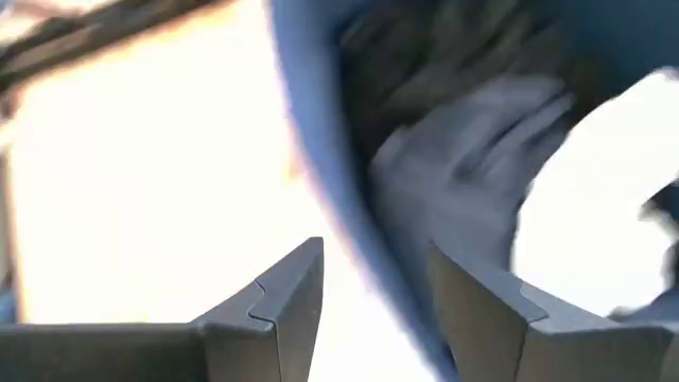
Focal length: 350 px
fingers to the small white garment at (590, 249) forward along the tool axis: 10.9 centimeters.
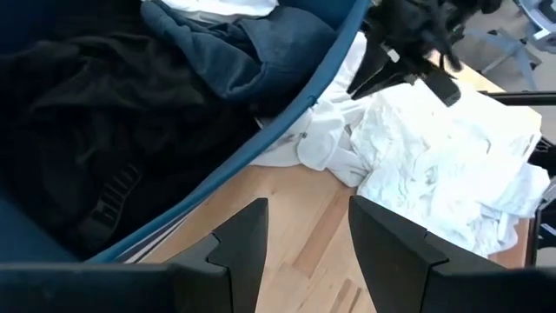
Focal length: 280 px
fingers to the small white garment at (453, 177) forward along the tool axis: 29.9 centimeters.
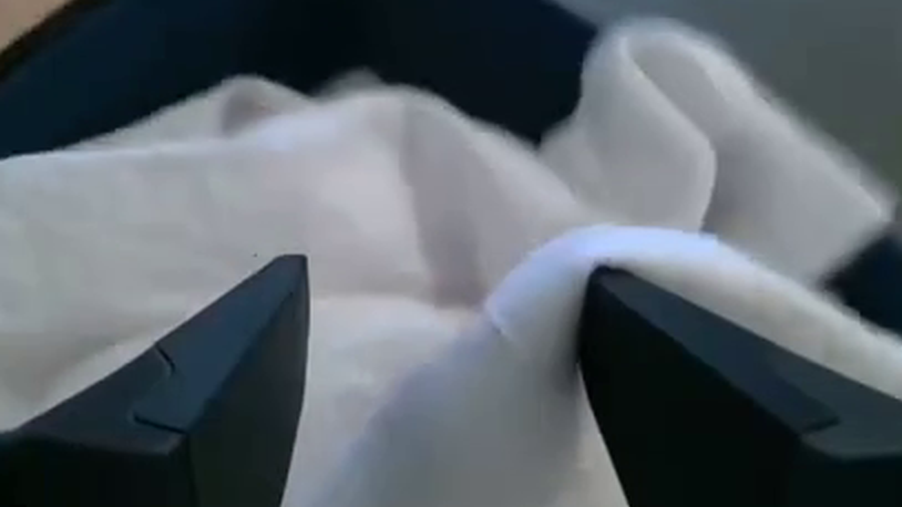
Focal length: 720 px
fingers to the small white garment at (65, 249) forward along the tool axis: 11.6 centimeters.
